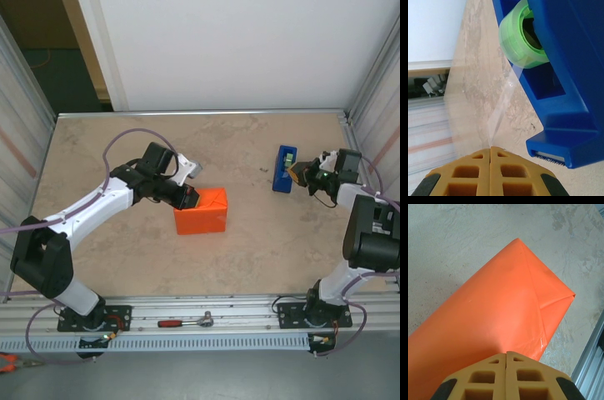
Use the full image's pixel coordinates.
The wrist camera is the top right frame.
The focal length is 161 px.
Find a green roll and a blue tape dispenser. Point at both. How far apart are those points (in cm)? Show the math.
Green roll: at (522, 34), depth ≈ 10.0 cm
Blue tape dispenser: at (581, 81), depth ≈ 9.5 cm
Offset in the image plane ≈ 4.5 cm
Depth offset = 10.0 - 9.5 = 0.5 cm
Total distance = √(offset in the image plane² + depth offset²) = √(4.5² + 0.5²) = 4.5 cm
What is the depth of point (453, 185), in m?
0.060
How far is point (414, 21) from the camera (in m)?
0.476
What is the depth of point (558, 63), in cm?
9.7
